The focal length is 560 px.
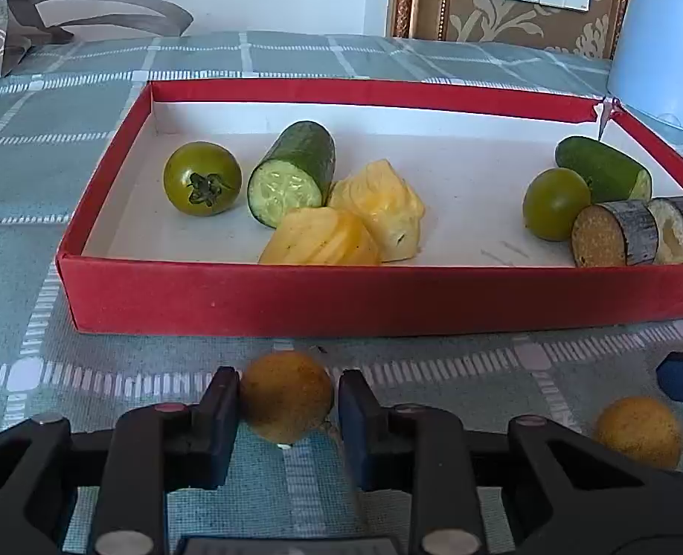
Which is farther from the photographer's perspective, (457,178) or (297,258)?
(457,178)

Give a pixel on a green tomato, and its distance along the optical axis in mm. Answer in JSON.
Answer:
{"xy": [202, 179], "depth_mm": 226}

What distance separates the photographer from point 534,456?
8.3 cm

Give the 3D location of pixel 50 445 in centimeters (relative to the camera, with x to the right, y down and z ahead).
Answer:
(-4.8, 2.9, 8.1)

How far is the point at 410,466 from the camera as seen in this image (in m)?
0.10

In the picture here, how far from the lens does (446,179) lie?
11.78 inches

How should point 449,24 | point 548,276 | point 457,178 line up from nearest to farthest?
1. point 548,276
2. point 457,178
3. point 449,24

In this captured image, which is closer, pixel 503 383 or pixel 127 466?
pixel 127 466

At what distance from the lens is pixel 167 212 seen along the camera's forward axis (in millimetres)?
246

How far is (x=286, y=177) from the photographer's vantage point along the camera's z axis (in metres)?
0.23

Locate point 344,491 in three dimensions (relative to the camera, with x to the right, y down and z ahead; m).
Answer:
(0.002, 0.060, 0.148)

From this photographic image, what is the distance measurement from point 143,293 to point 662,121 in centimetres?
51.3

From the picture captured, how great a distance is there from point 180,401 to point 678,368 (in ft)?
0.56

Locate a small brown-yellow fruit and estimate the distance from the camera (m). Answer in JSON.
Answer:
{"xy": [286, 397], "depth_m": 0.140}

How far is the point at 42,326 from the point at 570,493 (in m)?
0.18

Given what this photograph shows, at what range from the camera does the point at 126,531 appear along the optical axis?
0.06m

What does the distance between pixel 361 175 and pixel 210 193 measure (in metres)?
0.07

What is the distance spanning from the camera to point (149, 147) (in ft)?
0.96

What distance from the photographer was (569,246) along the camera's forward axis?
25.6 cm
